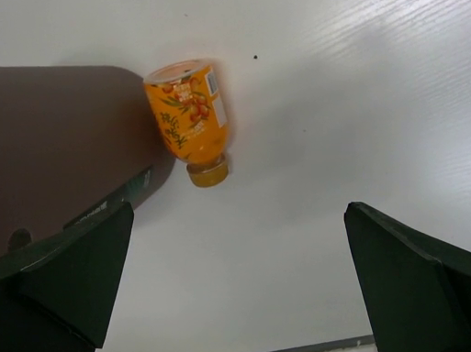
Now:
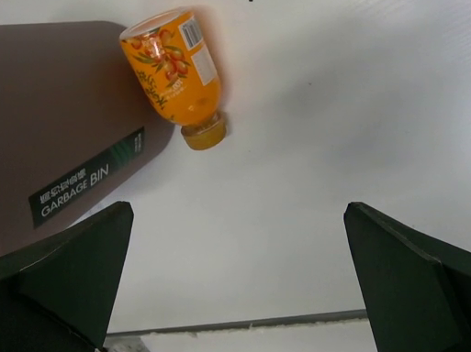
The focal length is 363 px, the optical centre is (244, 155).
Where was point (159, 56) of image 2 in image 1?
[187, 100]
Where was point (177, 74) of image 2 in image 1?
[200, 117]
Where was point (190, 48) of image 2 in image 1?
[211, 94]
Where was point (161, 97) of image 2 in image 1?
[181, 137]
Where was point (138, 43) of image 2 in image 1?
[169, 88]
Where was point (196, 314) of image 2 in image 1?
out of view
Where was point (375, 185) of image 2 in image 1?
hidden
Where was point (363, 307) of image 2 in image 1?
[347, 336]
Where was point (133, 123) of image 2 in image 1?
[148, 160]
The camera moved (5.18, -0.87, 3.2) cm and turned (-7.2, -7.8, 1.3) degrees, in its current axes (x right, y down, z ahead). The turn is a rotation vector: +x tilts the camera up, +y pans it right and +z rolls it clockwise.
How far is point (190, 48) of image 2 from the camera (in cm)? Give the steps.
Same point in image 1: (211, 94)
Lens distortion: small
With the camera's turn undone = (211, 94) rotated by (7.2, 7.8, -1.3) degrees = (258, 46)
Parallax in x = 258 - 190 = 68 px
Pixels from centre = 258 - 244 = 14 px
Depth = (focal length * move right - pixels from centre * move ahead) / parallax = (363 * 5.18 - 14 * 3.2) / 68 = (1880.34 - 44.8) / 68 = 1835.54 / 68 = 27.0 cm
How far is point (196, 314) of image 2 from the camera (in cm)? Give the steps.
Same point in image 1: out of view, so can't triangulate
Depth: about 50.5 cm
